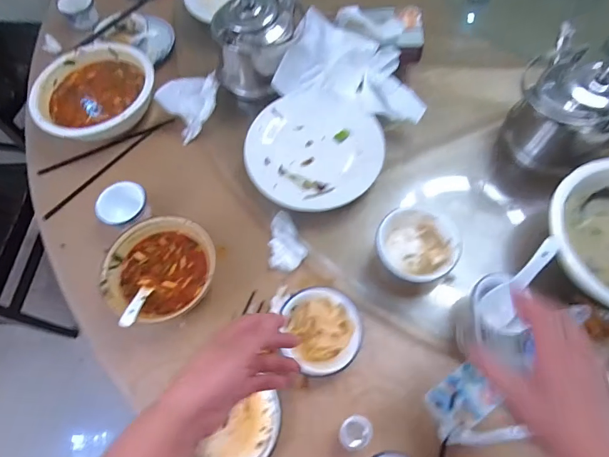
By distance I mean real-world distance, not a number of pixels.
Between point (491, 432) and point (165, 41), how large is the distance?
0.889 metres

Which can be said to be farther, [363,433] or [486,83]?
[486,83]

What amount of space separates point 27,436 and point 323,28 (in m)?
2.134

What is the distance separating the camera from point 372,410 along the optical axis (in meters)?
0.525

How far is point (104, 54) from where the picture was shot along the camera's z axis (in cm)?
76.5

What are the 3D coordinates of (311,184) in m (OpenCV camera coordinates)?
(0.011, -0.070, 0.623)

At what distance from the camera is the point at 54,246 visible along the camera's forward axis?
0.652 meters

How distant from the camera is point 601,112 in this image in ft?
1.699

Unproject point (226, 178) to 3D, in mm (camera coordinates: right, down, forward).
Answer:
(-135, -87, 683)

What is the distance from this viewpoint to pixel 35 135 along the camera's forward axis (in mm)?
710

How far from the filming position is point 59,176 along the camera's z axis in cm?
70.3

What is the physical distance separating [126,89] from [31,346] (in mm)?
1457

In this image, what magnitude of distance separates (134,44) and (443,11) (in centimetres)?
63.6

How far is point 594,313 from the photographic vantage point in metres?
0.510

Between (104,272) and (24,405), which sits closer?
(104,272)

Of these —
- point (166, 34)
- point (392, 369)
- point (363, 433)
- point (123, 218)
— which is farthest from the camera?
point (166, 34)

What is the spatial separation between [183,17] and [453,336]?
2.656ft

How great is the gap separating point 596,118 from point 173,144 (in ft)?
2.172

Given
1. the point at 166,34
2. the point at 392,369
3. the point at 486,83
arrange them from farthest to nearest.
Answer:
the point at 166,34 → the point at 486,83 → the point at 392,369

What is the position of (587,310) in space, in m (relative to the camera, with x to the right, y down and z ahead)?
(0.367, 0.107, 0.507)

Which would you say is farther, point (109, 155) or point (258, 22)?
point (109, 155)

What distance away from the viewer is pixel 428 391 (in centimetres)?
52.3

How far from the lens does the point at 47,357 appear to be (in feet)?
5.613
